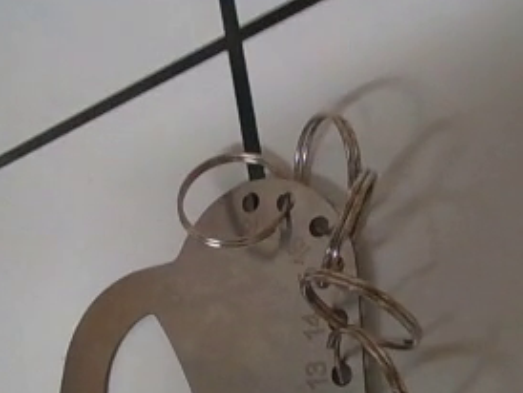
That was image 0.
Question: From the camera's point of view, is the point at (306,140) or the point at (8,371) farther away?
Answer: From the camera's viewpoint, the farther of the point at (8,371) and the point at (306,140) is the point at (8,371).

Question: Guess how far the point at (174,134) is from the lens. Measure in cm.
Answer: The photo places the point at (174,134) at a depth of 17.5 cm.

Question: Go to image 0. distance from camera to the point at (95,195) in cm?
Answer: The point at (95,195) sits 18.4 cm from the camera.

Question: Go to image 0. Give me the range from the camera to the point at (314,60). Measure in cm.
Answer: The camera is separated from the point at (314,60) by 15.9 cm.

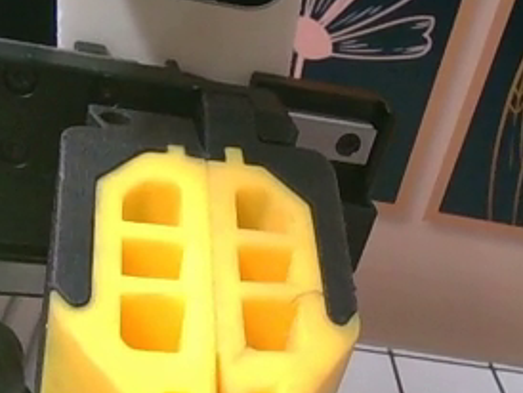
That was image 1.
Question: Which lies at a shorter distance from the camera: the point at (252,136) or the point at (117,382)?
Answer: Comparing the point at (252,136) with the point at (117,382), the nearer to the camera is the point at (117,382).

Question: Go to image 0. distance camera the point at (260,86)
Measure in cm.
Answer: The point at (260,86) has a depth from the camera of 16.5 cm.

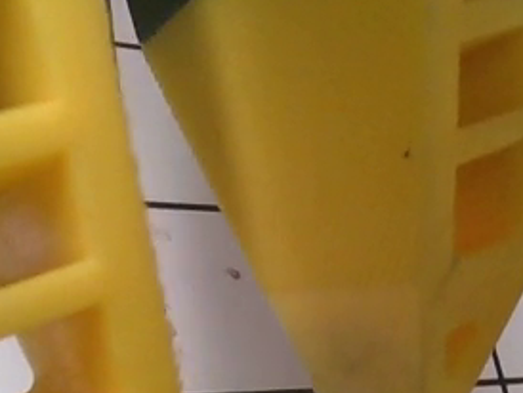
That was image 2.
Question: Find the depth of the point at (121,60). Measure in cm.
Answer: In this image, the depth of the point at (121,60) is roughly 41.9 cm.

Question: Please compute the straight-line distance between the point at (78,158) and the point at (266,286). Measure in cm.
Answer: From the point at (78,158) to the point at (266,286) it is 4.9 cm.

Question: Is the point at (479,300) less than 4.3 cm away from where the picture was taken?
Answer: Nope

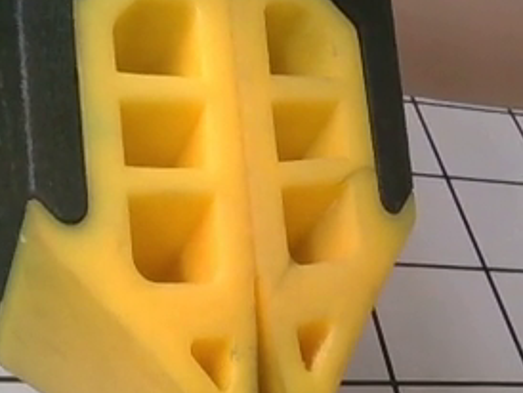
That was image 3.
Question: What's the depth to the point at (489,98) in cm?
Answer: The point at (489,98) appears at a camera distance of 79.4 cm.

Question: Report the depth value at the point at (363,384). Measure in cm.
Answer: The distance from the camera to the point at (363,384) is 45.0 cm.

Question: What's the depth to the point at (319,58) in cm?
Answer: The camera sees the point at (319,58) at a depth of 10.4 cm.

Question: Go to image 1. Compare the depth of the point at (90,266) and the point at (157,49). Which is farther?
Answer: Measured from the camera, the farther of the point at (90,266) and the point at (157,49) is the point at (157,49).

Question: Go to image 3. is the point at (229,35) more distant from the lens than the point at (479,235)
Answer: Nope

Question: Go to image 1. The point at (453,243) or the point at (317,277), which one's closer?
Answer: In the depth comparison of the point at (317,277) and the point at (453,243), the closer one is the point at (317,277).

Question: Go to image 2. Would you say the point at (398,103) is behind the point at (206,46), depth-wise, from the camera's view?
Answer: Nope

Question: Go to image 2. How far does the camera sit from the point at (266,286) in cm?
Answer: The depth of the point at (266,286) is 9.5 cm.

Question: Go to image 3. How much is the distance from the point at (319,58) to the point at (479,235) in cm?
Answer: The vector from the point at (319,58) to the point at (479,235) has a length of 50.3 cm.

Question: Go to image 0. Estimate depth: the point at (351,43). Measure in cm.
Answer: The estimated depth of the point at (351,43) from the camera is 15.5 cm.

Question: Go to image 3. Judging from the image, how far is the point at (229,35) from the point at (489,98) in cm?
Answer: Straight-line distance, the point at (229,35) to the point at (489,98): 74.3 cm.

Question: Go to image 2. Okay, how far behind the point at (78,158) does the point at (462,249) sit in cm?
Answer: The point at (462,249) is farther from the camera than the point at (78,158) by 2.7 cm.

